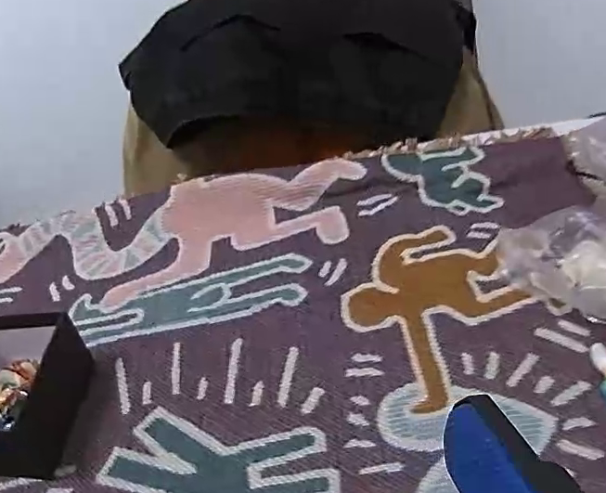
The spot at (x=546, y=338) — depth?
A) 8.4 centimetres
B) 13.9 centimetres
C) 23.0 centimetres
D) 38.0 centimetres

D

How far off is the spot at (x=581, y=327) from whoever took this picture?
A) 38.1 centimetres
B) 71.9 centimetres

A

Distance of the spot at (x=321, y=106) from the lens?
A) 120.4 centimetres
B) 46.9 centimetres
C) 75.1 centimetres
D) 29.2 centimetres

C

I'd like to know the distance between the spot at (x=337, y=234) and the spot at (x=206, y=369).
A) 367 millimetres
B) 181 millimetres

B

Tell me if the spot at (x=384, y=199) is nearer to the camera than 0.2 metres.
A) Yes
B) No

B

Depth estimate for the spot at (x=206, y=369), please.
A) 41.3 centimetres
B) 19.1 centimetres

A

